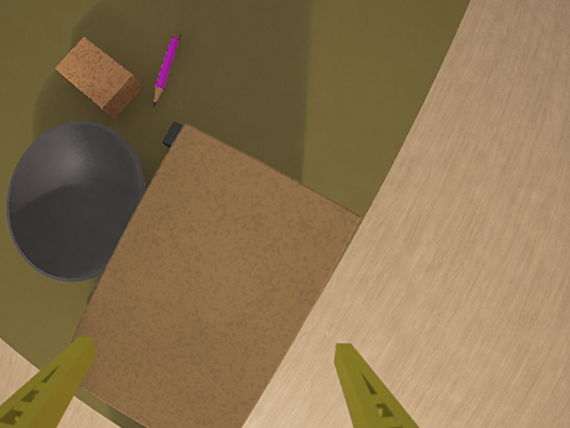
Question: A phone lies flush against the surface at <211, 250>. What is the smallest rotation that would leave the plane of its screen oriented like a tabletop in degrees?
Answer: 0

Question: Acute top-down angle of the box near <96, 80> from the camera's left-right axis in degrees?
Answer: 40

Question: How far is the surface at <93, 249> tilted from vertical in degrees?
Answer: 51

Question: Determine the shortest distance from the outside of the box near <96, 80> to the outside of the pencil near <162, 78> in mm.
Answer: 14

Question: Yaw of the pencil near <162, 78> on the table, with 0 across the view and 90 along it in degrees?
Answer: 78

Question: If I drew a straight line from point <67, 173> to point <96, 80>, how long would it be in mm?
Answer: 96

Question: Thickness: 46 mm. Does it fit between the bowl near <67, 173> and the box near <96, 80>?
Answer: no

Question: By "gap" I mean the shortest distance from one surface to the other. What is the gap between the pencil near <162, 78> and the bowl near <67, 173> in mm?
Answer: 57

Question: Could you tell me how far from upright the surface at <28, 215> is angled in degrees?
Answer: 29

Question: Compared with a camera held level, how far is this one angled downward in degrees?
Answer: 84

